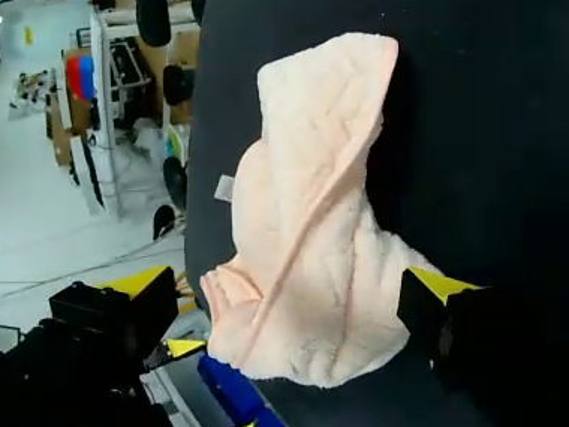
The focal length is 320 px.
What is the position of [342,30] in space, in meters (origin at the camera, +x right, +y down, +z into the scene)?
(0.037, -0.117, 0.177)

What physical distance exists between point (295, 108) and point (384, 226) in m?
0.098

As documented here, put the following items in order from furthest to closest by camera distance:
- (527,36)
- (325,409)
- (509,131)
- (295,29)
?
1. (325,409)
2. (295,29)
3. (509,131)
4. (527,36)

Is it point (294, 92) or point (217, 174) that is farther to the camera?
point (217, 174)

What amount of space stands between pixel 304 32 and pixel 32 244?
2819 millimetres

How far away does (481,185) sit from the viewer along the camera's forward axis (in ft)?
0.465

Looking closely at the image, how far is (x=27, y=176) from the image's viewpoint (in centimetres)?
229.8

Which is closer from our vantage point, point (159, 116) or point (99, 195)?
point (99, 195)

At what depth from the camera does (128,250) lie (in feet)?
7.637

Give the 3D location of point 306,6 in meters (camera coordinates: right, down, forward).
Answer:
(0.015, -0.148, 0.192)

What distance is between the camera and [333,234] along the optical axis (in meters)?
0.167

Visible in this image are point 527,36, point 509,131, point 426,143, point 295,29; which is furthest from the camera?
point 295,29

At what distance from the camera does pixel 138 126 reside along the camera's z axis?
2492mm

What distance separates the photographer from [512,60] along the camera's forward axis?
10.5cm

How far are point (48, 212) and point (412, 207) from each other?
2958 mm

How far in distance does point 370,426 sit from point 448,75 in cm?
35.8

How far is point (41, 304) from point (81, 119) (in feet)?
4.942

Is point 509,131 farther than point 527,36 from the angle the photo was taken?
Yes

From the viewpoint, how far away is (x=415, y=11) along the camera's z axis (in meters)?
0.133

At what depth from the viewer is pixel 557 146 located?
102 mm

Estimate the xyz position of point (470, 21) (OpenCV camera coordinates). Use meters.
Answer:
(0.092, -0.090, 0.113)

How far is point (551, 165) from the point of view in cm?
10.7

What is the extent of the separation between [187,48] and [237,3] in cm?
184.8
